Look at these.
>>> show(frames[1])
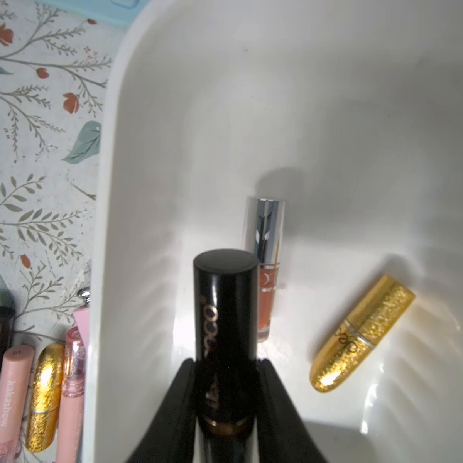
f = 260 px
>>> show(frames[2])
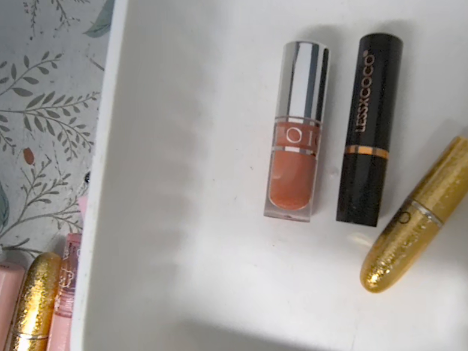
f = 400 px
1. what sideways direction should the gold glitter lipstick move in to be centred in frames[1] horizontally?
Left
